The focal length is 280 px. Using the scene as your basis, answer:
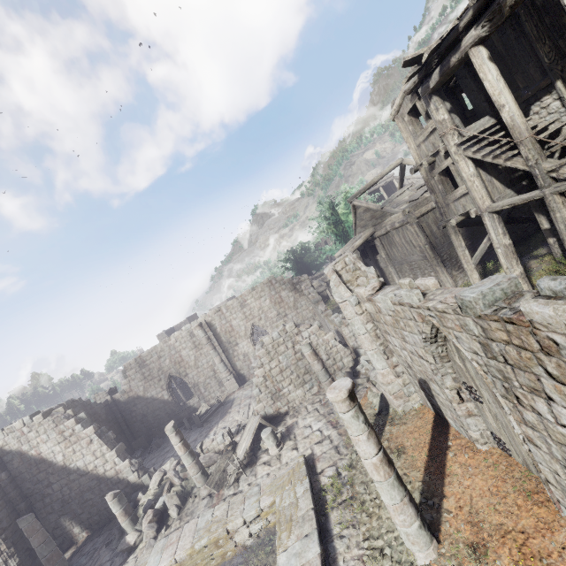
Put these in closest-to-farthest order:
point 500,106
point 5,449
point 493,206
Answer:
point 500,106 < point 493,206 < point 5,449

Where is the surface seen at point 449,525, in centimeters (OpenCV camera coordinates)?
(349, 508, 592)

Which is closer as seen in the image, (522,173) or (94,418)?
(522,173)

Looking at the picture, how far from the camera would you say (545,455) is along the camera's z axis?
4.63m

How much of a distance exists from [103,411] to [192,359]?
780cm

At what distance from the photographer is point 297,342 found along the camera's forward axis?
15.5m

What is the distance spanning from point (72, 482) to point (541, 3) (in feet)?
87.7

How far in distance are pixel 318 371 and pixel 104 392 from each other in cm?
2078

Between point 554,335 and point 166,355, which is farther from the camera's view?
point 166,355

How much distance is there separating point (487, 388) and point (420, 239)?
12.2 metres

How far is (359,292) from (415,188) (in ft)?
39.4

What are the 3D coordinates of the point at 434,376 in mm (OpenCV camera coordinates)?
(3904, 2402, 7285)

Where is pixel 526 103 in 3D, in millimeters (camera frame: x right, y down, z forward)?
(8394, -6170, 9750)

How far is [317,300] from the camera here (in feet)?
72.3

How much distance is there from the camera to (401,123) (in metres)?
12.6

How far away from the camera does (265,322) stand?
81.7 ft

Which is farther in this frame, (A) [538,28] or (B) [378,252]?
(B) [378,252]

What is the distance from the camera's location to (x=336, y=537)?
722 cm

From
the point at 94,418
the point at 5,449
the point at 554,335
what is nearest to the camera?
the point at 554,335

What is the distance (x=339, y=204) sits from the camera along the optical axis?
35188 millimetres

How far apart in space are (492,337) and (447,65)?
370 inches

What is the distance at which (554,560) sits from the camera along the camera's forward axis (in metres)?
4.54

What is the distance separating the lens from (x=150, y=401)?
24266 millimetres
